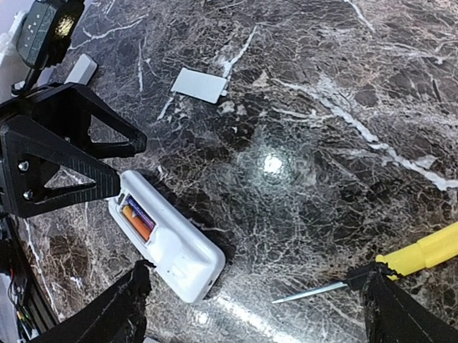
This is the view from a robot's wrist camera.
> gripper pushed 5 cm where it points... still short of the yellow screwdriver? True or false?
False
> Give the lateral move that would center the gripper on the yellow screwdriver. Roughly is fine.
Right: 10 cm
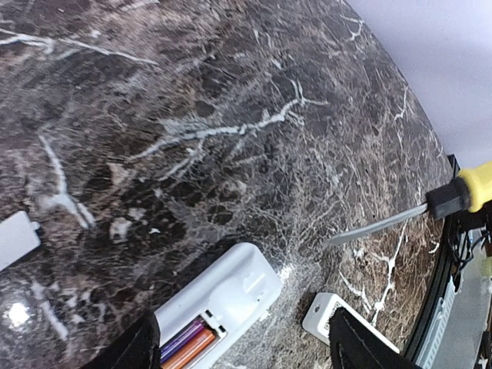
> Give the lateral move that would center the gripper on the screwdriver. Roughly is fine.
Right: 9 cm
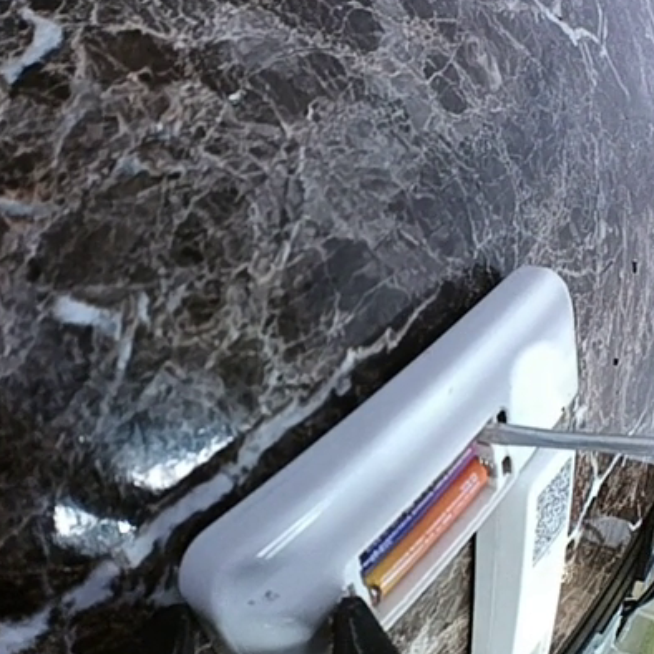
> Give the lateral move that would center the gripper on the QR label. Roughly is fine.
Right: 9 cm
